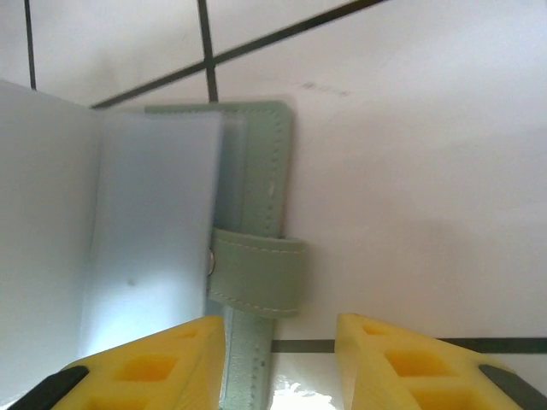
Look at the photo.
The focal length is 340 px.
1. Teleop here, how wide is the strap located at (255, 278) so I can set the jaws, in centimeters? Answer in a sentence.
Width-wise, the strap located at (255, 278) comes in at 2.7 cm.
